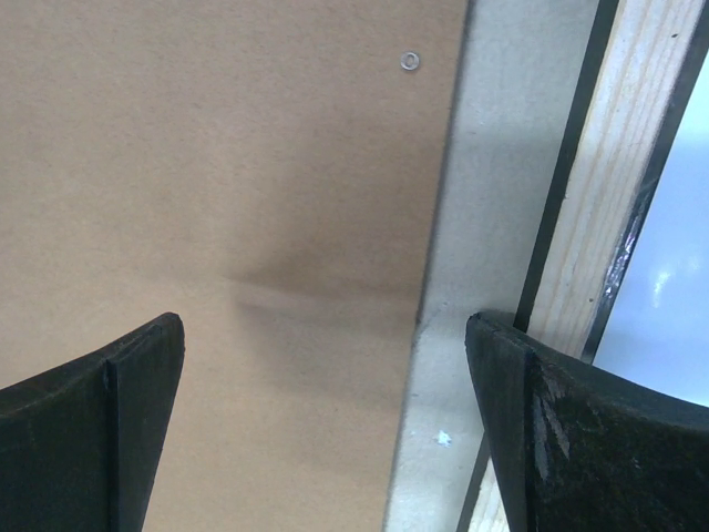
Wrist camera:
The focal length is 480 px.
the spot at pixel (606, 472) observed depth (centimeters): 8
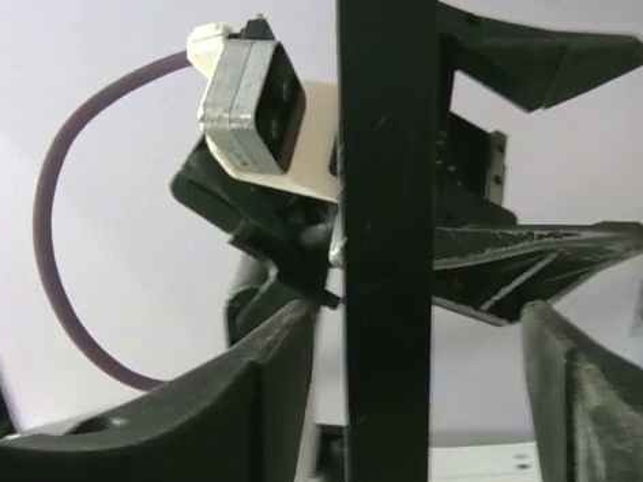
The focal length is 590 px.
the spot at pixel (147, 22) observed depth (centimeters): 67
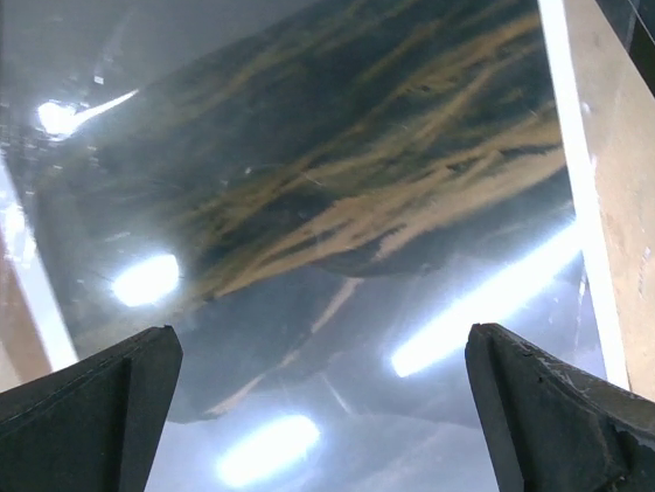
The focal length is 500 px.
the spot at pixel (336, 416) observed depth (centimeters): 27
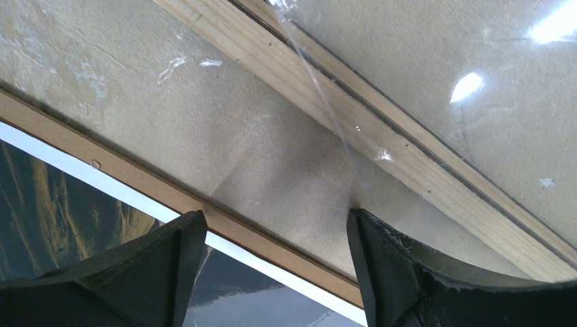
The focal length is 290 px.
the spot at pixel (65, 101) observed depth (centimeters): 14
